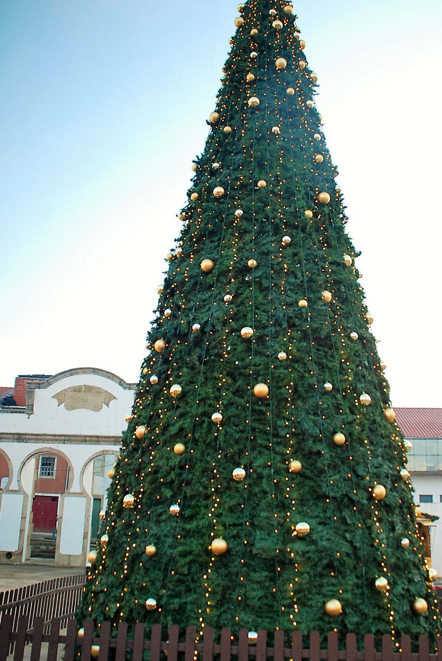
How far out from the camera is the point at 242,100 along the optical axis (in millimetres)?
7392

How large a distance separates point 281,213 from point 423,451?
27959 millimetres

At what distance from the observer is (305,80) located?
24.8 ft

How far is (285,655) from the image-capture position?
4624mm

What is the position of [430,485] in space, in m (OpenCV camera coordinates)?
(11.66, 8.60, 30.38)

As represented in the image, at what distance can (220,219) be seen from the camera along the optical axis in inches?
266

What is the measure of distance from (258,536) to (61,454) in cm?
1782

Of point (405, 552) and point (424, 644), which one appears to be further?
point (405, 552)

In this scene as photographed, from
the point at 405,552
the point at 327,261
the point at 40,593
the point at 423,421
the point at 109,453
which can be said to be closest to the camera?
the point at 405,552

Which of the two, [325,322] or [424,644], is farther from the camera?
[325,322]

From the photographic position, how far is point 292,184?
22.1 feet

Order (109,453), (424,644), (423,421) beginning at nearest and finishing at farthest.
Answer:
1. (424,644)
2. (109,453)
3. (423,421)

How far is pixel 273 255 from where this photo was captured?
6.35 meters

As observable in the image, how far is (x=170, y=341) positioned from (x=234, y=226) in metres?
1.60

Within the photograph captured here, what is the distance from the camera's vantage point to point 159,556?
539cm

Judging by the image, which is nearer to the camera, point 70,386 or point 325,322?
point 325,322

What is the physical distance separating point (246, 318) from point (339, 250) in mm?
1602

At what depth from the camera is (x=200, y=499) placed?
5511 millimetres

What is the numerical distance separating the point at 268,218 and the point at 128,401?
1610cm

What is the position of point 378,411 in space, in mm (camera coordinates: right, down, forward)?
(1774, 908, 6127)

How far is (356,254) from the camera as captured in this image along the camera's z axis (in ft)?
23.4

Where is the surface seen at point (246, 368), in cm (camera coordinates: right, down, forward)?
(27, 41, 586)

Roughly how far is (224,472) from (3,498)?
699 inches
